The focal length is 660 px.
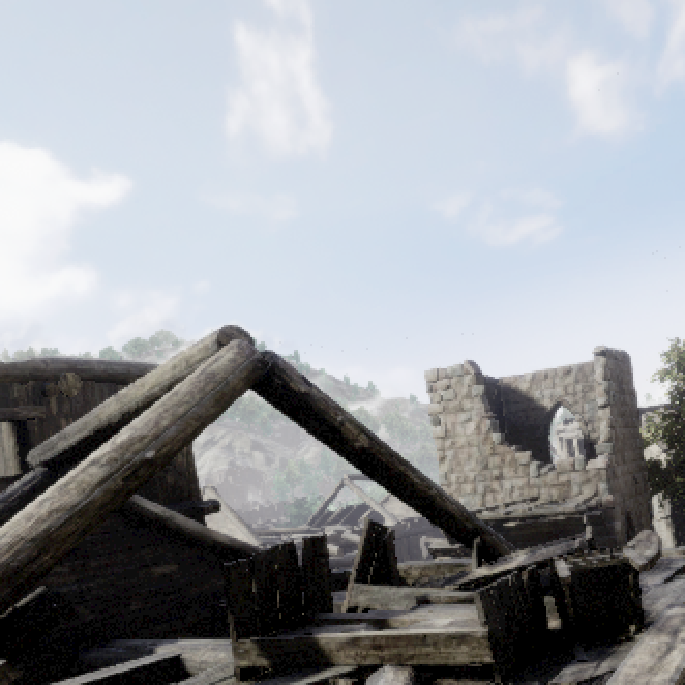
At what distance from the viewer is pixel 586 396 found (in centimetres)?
2534

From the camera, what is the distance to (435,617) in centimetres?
452

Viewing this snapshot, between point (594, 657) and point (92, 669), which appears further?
point (92, 669)

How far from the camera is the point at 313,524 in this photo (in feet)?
141

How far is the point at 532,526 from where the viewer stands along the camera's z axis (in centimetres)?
1872

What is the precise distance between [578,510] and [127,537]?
12528mm

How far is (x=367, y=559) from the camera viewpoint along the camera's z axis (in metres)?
6.43

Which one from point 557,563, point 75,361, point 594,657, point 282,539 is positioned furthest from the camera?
point 282,539

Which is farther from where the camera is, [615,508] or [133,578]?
[615,508]

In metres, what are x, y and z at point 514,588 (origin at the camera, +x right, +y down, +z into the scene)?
(1.15, 1.66, 4.14)

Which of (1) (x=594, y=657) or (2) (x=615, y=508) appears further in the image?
(2) (x=615, y=508)

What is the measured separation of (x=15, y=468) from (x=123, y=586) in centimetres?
555

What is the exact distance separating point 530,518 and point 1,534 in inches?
649

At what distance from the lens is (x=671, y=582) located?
518cm

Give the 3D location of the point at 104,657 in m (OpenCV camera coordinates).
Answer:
(-2.87, 3.91, 8.32)

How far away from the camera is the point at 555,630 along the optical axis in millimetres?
4549

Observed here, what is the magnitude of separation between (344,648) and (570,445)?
131 feet

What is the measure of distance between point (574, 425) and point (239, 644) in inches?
1434

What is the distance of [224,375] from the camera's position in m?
6.25

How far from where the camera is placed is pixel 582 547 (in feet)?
17.4

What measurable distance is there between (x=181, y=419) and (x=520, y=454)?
1712cm

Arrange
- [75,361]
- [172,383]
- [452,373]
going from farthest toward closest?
[452,373], [75,361], [172,383]

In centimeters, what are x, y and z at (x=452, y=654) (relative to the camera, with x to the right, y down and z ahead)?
(68, 195, 384)
